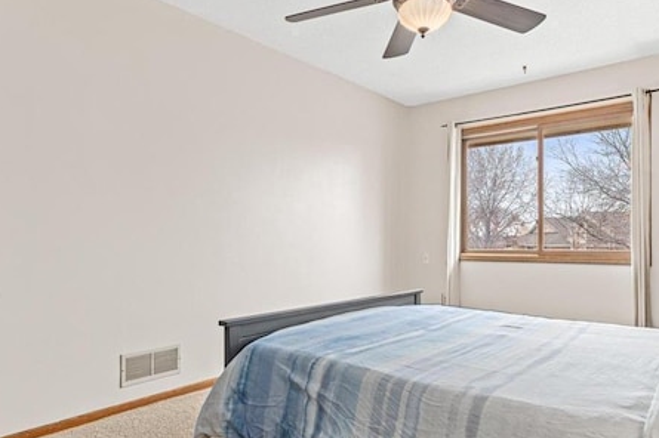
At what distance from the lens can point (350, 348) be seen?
181cm

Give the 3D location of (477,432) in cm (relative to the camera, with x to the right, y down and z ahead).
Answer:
(41, 60, 130)

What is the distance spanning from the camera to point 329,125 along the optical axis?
14.7 feet

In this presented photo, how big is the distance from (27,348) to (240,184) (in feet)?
5.79

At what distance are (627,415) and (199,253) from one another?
2.71 metres

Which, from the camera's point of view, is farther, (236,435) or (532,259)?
(532,259)

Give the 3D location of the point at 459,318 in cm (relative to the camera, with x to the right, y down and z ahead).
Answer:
(68, 52, 245)

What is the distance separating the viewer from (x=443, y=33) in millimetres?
3526

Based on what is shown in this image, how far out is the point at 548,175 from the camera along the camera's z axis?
4556 mm

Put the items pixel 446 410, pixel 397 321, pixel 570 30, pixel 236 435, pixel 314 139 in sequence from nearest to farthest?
pixel 446 410 < pixel 236 435 < pixel 397 321 < pixel 570 30 < pixel 314 139

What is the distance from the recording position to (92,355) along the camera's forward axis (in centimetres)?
270

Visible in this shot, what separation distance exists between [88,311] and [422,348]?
1.96 meters

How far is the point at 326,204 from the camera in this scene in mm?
4398

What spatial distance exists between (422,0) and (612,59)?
108 inches

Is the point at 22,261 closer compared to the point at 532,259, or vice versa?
the point at 22,261

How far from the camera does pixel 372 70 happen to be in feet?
14.2

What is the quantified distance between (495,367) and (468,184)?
369cm

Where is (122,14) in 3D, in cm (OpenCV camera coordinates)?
(-127, -125, 291)

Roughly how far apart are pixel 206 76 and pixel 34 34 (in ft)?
3.64

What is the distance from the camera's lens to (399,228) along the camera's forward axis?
5319 mm

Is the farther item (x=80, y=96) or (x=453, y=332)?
(x=80, y=96)

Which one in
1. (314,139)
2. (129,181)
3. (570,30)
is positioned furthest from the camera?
(314,139)

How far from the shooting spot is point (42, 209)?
2522 millimetres
